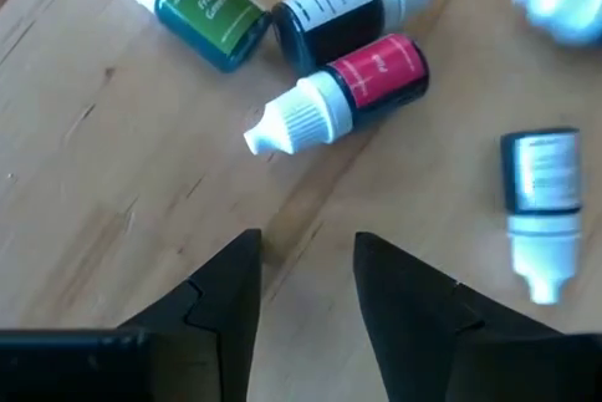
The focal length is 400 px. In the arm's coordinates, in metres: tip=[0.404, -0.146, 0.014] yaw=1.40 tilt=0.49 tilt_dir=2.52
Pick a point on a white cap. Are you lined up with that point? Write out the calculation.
White cap: at (544, 248)
Where the gripper would land: (311, 249)
Gap right in the image ≈ 0.066 m
Gap up in the image ≈ -0.001 m
Image right, in the arm's axes = (cos(yaw), sin(yaw)) = (cos(1.40), sin(1.40)) = (0.170, 0.985)
Image up, in the arm's axes = (-sin(yaw), cos(yaw)) = (-0.985, 0.170)
Move = gap right × image right + gap up × image up = 0.066 × (0.170, 0.985) + (-0.001) × (-0.985, 0.170) = (0.012, 0.065) m
Goal = tip + move = (0.404, -0.146) + (0.012, 0.065) = (0.416, -0.081) m
Length of the move = √(0.012² + 0.065²) = 0.066 m
Lined up (within 0.02 m)? 0.066 ≥ 0.02, so no
